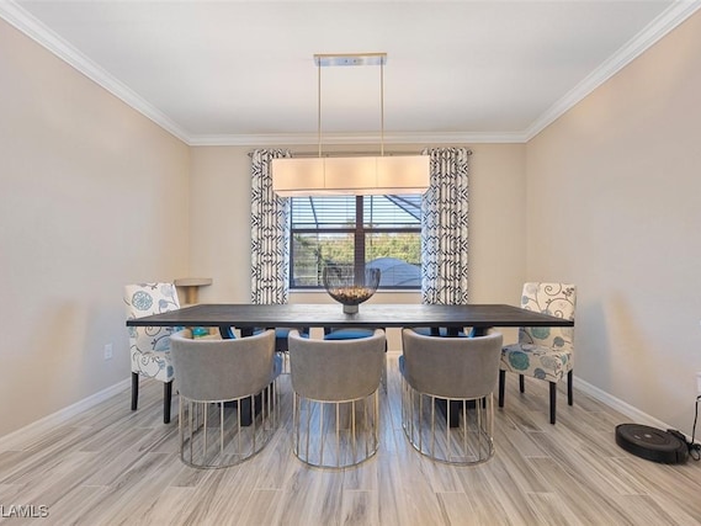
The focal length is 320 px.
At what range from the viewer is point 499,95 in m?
3.06

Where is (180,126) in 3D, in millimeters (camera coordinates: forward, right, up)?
(3812, -2005, 1618)

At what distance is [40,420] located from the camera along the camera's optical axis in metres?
2.23

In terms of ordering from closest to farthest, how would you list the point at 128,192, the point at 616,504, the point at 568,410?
1. the point at 616,504
2. the point at 568,410
3. the point at 128,192

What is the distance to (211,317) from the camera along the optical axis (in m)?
2.23

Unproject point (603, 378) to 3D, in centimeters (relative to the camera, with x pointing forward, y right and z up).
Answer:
(264, 214, -98)

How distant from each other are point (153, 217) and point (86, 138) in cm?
99

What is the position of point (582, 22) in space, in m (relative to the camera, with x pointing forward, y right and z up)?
(2.09, 1.55, 1.61)

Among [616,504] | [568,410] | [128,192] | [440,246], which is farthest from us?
[440,246]

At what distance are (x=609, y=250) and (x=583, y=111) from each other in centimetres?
135

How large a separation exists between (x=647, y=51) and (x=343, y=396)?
3144mm

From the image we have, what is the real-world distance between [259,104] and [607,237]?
11.2 feet

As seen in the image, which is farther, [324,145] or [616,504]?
[324,145]

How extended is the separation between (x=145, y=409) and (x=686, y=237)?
13.3ft

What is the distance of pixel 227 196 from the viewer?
4170 mm

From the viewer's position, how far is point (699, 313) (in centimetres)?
186

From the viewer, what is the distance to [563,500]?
5.11ft

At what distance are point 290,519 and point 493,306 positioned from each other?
2110 mm

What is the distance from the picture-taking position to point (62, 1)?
200 centimetres

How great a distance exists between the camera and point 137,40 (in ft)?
7.66

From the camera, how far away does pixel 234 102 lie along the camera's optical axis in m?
3.23

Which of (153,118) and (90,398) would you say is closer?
(90,398)
